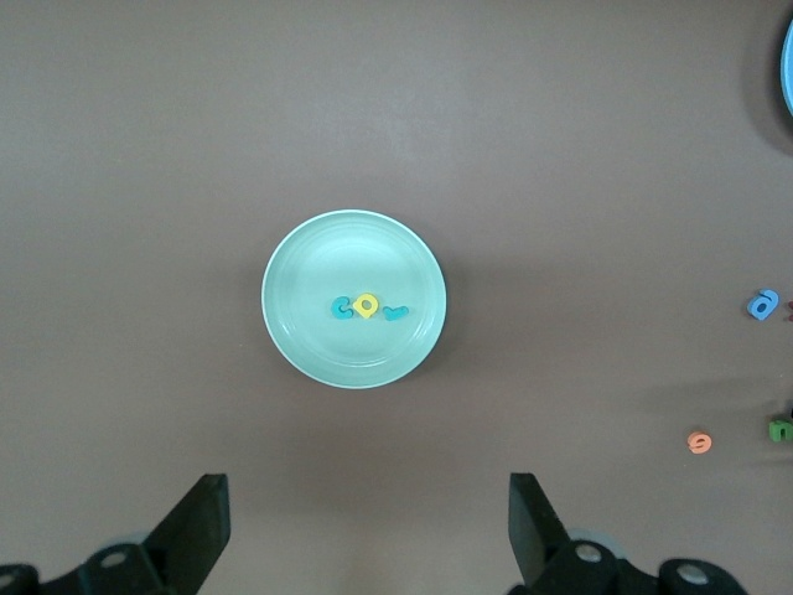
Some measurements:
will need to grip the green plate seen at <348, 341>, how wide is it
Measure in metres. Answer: 0.197 metres
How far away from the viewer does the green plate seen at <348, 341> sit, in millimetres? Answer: 545 millimetres
